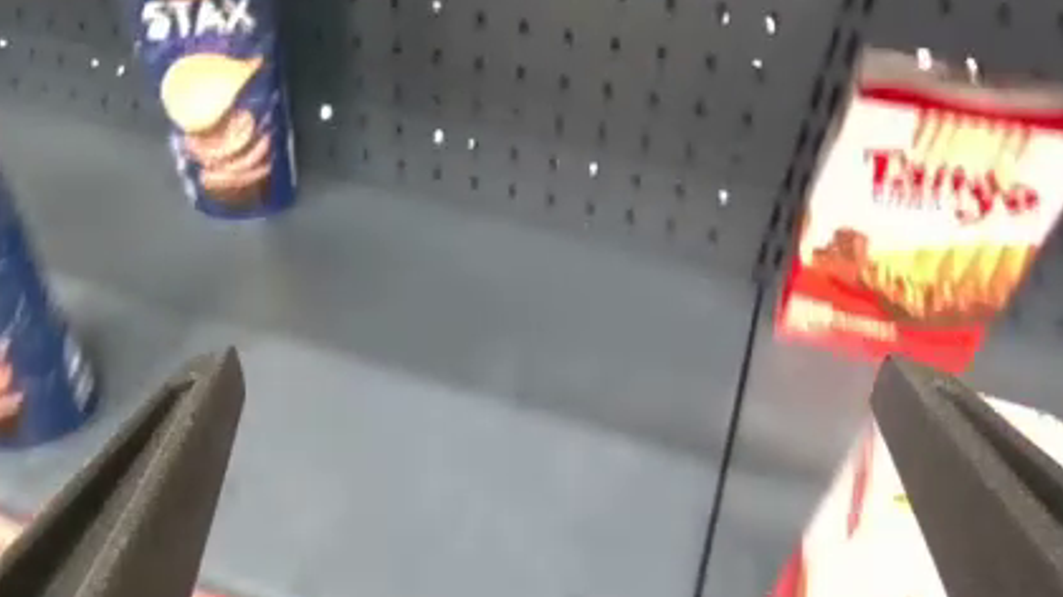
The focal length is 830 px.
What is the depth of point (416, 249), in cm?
49.9
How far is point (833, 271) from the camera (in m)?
0.44
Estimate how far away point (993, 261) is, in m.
0.42
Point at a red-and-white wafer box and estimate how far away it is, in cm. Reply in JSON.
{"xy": [937, 203], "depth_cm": 40.0}
